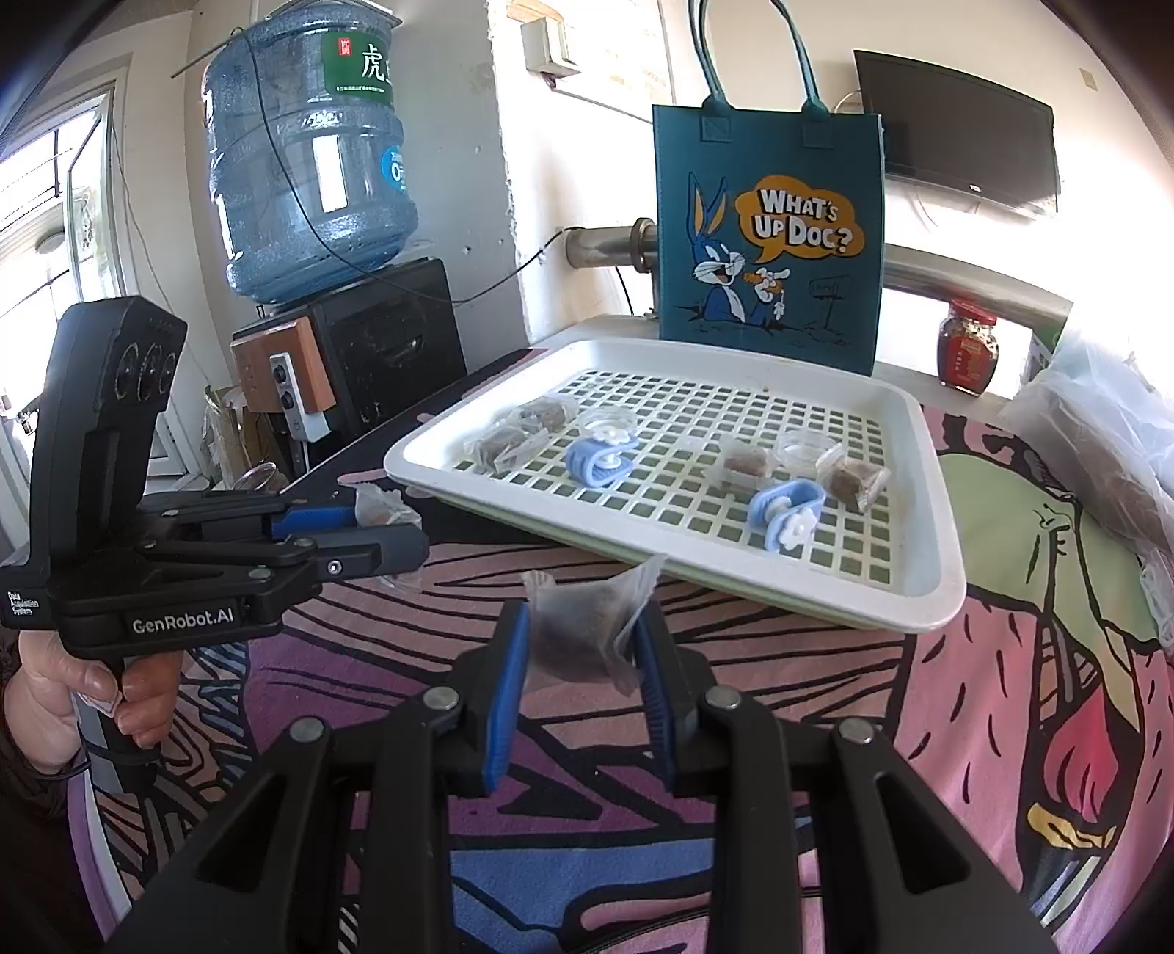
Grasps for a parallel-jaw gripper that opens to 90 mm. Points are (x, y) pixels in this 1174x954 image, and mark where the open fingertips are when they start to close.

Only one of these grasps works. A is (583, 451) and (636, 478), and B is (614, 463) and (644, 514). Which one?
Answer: A

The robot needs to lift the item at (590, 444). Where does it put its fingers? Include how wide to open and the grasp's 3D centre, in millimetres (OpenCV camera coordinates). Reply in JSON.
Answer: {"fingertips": [[562, 492], [641, 443]], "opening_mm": 68, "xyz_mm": [14, -17, 259]}

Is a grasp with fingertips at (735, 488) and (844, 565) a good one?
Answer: Yes

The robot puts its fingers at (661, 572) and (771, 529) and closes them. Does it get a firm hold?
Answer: No

